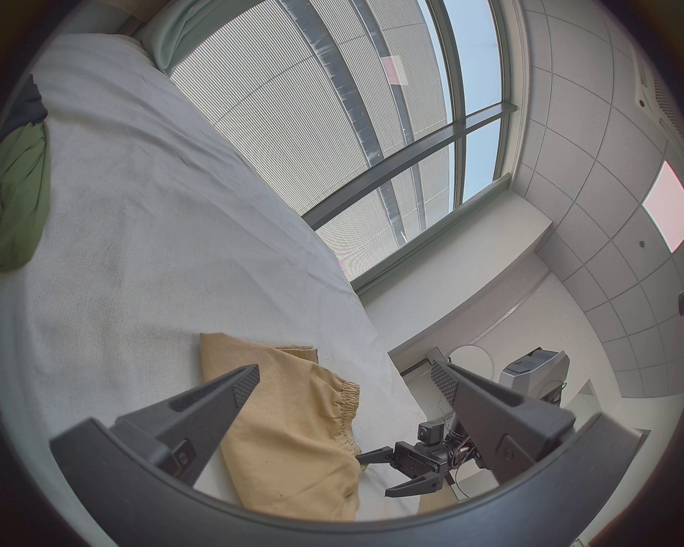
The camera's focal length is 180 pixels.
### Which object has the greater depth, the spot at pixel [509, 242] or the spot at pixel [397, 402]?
spot at pixel [509, 242]

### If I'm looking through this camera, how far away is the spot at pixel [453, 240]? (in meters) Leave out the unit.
1.9

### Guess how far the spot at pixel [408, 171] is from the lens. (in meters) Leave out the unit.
1.4

